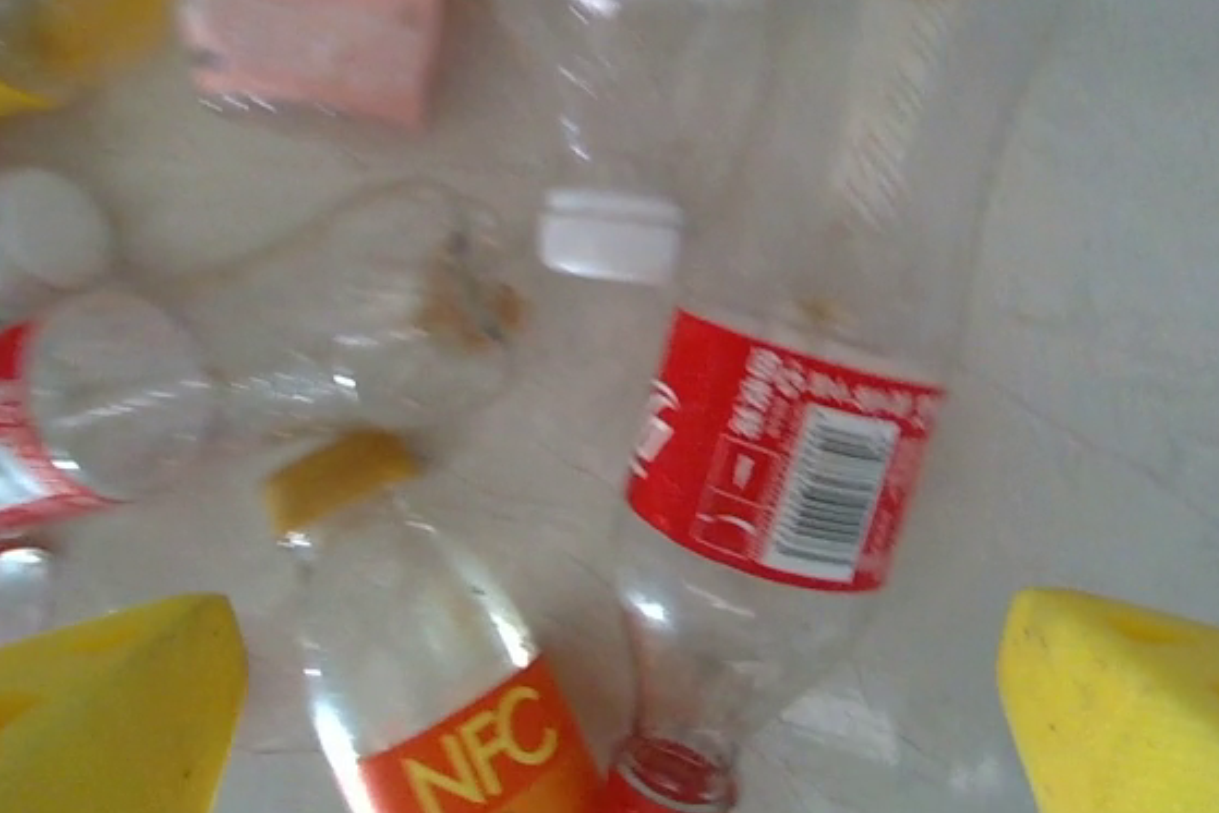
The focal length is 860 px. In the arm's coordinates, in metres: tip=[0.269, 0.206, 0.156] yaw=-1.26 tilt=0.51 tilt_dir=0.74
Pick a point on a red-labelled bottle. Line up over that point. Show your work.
Red-labelled bottle: at (790, 463)
Spot straight below the gripper: (708, 492)
Gap right in the image ≈ 0.016 m
Gap up in the image ≈ 0.006 m
Image right, in the arm's axes = (cos(yaw), sin(yaw)) = (cos(-1.26), sin(-1.26)) = (0.306, -0.952)
Image up, in the arm's axes = (-sin(yaw), cos(yaw)) = (0.952, 0.306)
Move = gap right * image right + gap up * image up = 0.016 * (0.306, -0.952) + 0.006 * (0.952, 0.306) = (0.011, -0.013) m
New position = tip + move = (0.269, 0.206) + (0.011, -0.013) = (0.280, 0.193) m
Length of the move = sqrt(0.011^2 + (-0.013)^2) = 0.017 m
Lined up before moving (within 0.02 m)? 0.017 < 0.02, so yes
